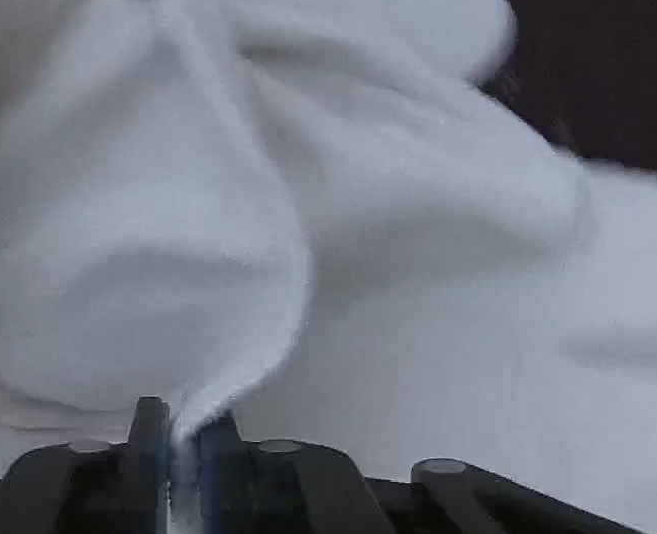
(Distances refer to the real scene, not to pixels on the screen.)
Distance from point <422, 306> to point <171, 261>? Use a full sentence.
Point <171, 261> and point <422, 306> sit about 8.0 cm from each other.

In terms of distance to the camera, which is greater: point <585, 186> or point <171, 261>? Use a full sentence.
From the camera's viewpoint, the farther of point <585, 186> and point <171, 261> is point <585, 186>.

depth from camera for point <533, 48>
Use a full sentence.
The z-distance from the camera to point <533, 48> is 20.3 cm.

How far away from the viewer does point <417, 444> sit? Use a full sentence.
The camera sees point <417, 444> at a depth of 19.4 cm.

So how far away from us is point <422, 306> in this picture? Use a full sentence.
Point <422, 306> is at a depth of 19.8 cm.

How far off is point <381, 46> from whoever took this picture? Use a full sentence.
As far as I can tell, point <381, 46> is 19.2 cm from the camera.

